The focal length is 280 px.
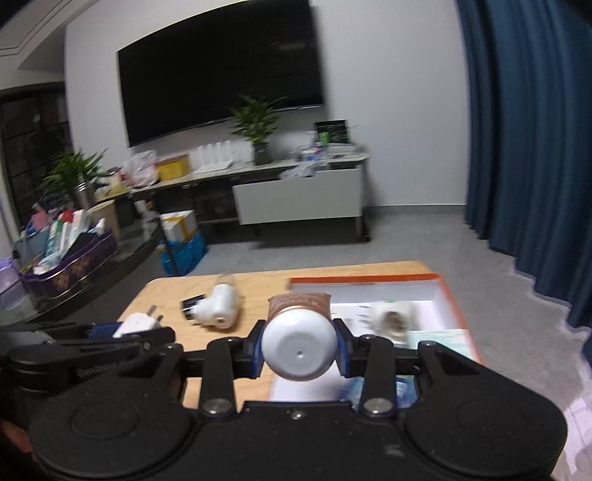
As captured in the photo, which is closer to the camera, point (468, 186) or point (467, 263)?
point (467, 263)

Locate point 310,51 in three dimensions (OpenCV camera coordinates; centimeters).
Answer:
(7.1, -120.6, 126.1)

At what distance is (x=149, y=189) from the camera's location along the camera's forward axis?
1454 millimetres

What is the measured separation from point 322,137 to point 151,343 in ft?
5.149

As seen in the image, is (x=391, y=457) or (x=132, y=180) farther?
(x=132, y=180)

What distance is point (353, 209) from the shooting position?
51.33 inches

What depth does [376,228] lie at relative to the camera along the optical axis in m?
1.626

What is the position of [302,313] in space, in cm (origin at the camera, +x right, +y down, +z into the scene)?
(0.2, 2.1, 10.6)

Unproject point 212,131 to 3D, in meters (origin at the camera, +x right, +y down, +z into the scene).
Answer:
(-0.551, -0.830, 1.589)

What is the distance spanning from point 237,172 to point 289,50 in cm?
81.5

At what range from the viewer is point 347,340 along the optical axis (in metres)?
0.108

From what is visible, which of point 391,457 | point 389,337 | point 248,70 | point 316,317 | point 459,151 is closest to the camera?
point 391,457

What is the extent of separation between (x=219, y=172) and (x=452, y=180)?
1484mm

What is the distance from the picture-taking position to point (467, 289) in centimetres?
99.9

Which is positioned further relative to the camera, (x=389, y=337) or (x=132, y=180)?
(x=132, y=180)

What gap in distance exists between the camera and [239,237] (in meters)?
1.729

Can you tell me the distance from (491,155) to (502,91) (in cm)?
37.1

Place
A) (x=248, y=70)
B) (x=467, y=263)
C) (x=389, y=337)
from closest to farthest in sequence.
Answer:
(x=389, y=337)
(x=467, y=263)
(x=248, y=70)

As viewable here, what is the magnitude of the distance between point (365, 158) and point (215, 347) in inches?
55.72

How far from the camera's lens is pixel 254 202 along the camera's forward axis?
1344 millimetres

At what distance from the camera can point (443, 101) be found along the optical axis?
51.97 inches

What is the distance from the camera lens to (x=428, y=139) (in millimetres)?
1471

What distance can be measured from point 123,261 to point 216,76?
4.617 feet
